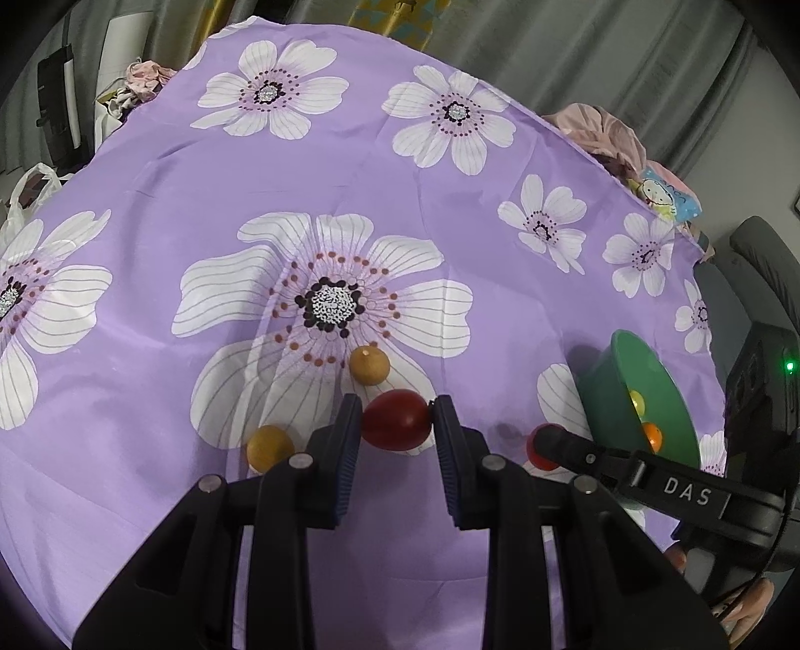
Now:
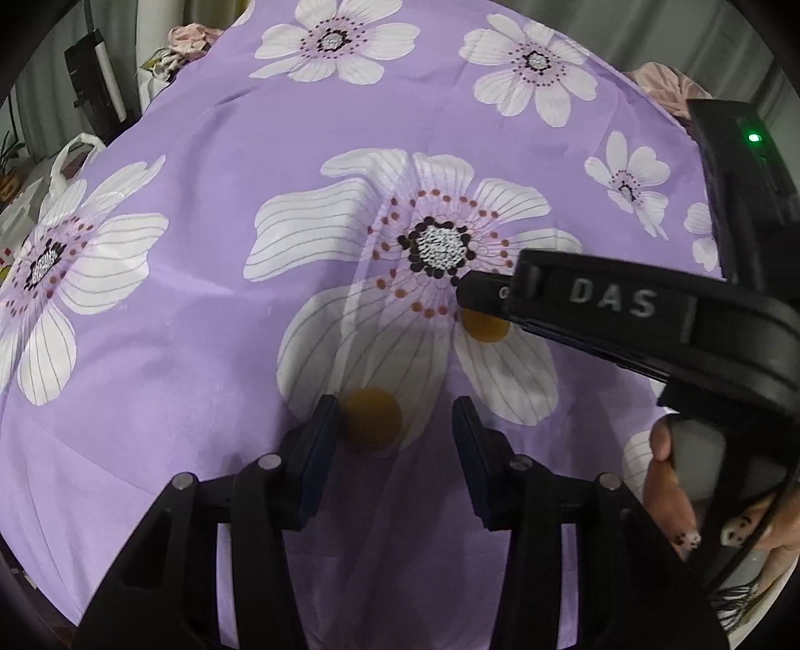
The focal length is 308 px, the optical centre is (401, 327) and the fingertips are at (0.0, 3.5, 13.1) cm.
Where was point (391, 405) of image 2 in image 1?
[284, 438]
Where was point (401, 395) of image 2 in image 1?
[292, 431]
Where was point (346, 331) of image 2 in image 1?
[249, 377]
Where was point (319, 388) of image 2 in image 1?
[224, 424]
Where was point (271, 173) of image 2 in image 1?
[197, 236]
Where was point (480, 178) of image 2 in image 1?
[376, 237]
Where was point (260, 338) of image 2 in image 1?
[183, 383]
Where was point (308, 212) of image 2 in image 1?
[222, 278]
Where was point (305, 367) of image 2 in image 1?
[209, 407]
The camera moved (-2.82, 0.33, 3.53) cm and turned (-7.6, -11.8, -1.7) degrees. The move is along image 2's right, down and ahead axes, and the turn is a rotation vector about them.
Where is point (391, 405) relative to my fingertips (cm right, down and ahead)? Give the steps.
In image 1: (284, 438)
Lens distortion: too large to triangulate
Estimated depth ~ 13.4 cm
Right of the camera = (x - centre x) * depth / focal length = (391 - 401) * 13.4 / 308 = -0.4 cm
Down from the camera = (y - centre y) * depth / focal length = (405 - 327) * 13.4 / 308 = 3.4 cm
From the fingertips = (right, down, depth) - fingertips = (-0.4, 3.4, 13.4) - (0.0, 3.5, 13.1) = (-0.4, -0.1, 0.3) cm
If I closed now, would that point be between the fingertips? yes
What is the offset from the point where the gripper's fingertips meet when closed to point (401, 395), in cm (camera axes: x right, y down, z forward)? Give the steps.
In image 1: (292, 431)
Lens distortion: too large to triangulate
Estimated depth ~ 14.2 cm
Right of the camera = (x - centre x) * depth / focal length = (401 - 401) * 14.2 / 308 = 0.0 cm
Down from the camera = (y - centre y) * depth / focal length = (395 - 327) * 14.2 / 308 = 3.1 cm
From the fingertips = (right, down, depth) - fingertips = (0.0, 3.1, 14.2) - (0.0, 3.5, 13.1) = (0.0, -0.4, 1.1) cm
If I closed now, would that point be between the fingertips? maybe
